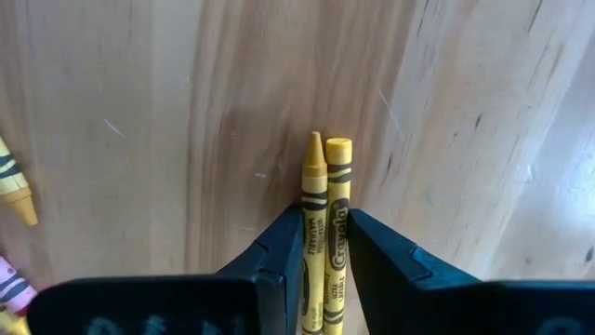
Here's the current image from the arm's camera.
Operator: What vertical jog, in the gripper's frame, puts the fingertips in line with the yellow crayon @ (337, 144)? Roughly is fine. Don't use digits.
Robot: up three centimetres
